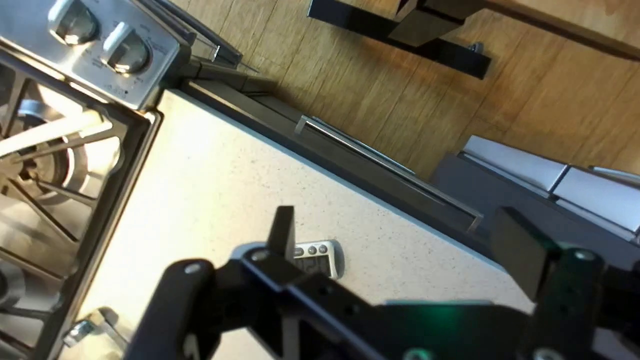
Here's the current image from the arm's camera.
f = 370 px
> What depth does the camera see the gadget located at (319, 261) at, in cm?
Around 51.4 cm.
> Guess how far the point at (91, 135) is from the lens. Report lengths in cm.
Estimated at 49.7 cm.
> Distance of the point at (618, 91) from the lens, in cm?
It's 134.3 cm away.
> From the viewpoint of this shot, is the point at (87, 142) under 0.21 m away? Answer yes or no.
no
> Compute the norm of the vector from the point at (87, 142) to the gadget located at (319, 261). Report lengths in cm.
approx 35.7 cm
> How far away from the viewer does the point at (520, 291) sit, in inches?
Close to 20.8 in.
